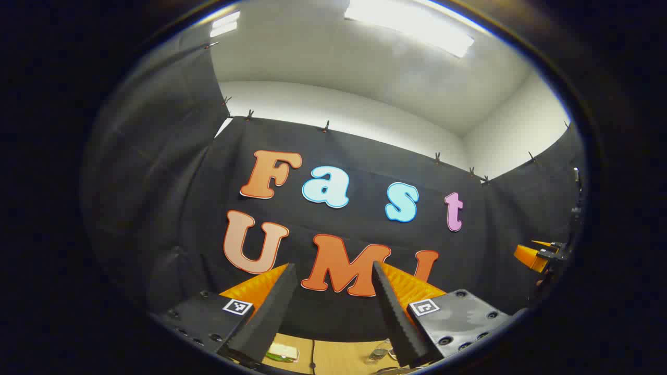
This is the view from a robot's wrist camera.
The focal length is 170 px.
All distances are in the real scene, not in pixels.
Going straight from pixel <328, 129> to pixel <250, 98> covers 1489 millimeters.
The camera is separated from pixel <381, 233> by 697 millimeters.
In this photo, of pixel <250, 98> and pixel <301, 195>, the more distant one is pixel <250, 98>.
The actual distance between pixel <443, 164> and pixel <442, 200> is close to 321 millimeters.
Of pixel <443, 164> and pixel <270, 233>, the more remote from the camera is pixel <443, 164>.
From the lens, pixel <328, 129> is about 972 millimeters away.
